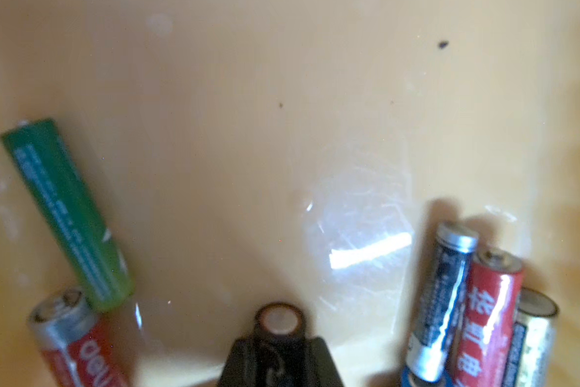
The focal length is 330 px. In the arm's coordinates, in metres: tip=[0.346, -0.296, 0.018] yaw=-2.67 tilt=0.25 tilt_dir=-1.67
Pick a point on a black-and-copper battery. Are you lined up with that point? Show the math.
Black-and-copper battery: at (279, 330)
Spot straight below the gripper: (281, 351)
Error right in the image ≈ -0.003 m
Error up in the image ≈ 0.015 m
Image right, in the arm's axes = (cos(yaw), sin(yaw)) = (cos(-2.67), sin(-2.67)) = (-0.891, -0.454)
Image up, in the arm's axes = (-sin(yaw), cos(yaw)) = (0.454, -0.891)
Move = error right · image right + error up · image up = -0.003 · (-0.891, -0.454) + 0.015 · (0.454, -0.891) = (0.009, -0.012) m
Target = tip + move = (0.346, -0.296) + (0.009, -0.012) = (0.355, -0.308) m
Length of the move = √(0.009² + (-0.012)²) = 0.015 m
Lined up (within 0.02 m)? 0.015 < 0.02, so yes
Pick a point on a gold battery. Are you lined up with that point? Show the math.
Gold battery: at (523, 365)
Spot straight below the gripper: (281, 351)
Error right in the image ≈ 0.065 m
Error up in the image ≈ -0.002 m
Image right, in the arm's axes = (cos(yaw), sin(yaw)) = (cos(-2.67), sin(-2.67)) = (-0.891, -0.454)
Image up, in the arm's axes = (-sin(yaw), cos(yaw)) = (0.454, -0.891)
Move = error right · image right + error up · image up = 0.065 · (-0.891, -0.454) + (-0.002) · (0.454, -0.891) = (-0.059, -0.028) m
Target = tip + move = (0.346, -0.296) + (-0.059, -0.028) = (0.287, -0.324) m
Length of the move = √((-0.059)² + (-0.028)²) = 0.065 m
Lined up (within 0.02 m)? 0.065 ≥ 0.02, so no
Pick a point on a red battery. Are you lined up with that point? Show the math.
Red battery: at (85, 380)
Spot straight below the gripper: (281, 351)
Error right in the image ≈ -0.051 m
Error up in the image ≈ 0.004 m
Image right, in the arm's axes = (cos(yaw), sin(yaw)) = (cos(-2.67), sin(-2.67)) = (-0.891, -0.454)
Image up, in the arm's axes = (-sin(yaw), cos(yaw)) = (0.454, -0.891)
Move = error right · image right + error up · image up = -0.051 · (-0.891, -0.454) + 0.004 · (0.454, -0.891) = (0.047, 0.020) m
Target = tip + move = (0.346, -0.296) + (0.047, 0.020) = (0.393, -0.276) m
Length of the move = √(0.047² + 0.020²) = 0.051 m
Lined up (within 0.02 m)? 0.051 ≥ 0.02, so no
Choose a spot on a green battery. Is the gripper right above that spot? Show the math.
Green battery: at (66, 215)
Spot straight below the gripper: (281, 351)
Error right in the image ≈ -0.049 m
Error up in the image ≈ 0.044 m
Image right, in the arm's axes = (cos(yaw), sin(yaw)) = (cos(-2.67), sin(-2.67)) = (-0.891, -0.454)
Image up, in the arm's axes = (-sin(yaw), cos(yaw)) = (0.454, -0.891)
Move = error right · image right + error up · image up = -0.049 · (-0.891, -0.454) + 0.044 · (0.454, -0.891) = (0.064, -0.017) m
Target = tip + move = (0.346, -0.296) + (0.064, -0.017) = (0.410, -0.313) m
Length of the move = √(0.064² + (-0.017)²) = 0.066 m
Lined up (within 0.02 m)? 0.066 ≥ 0.02, so no
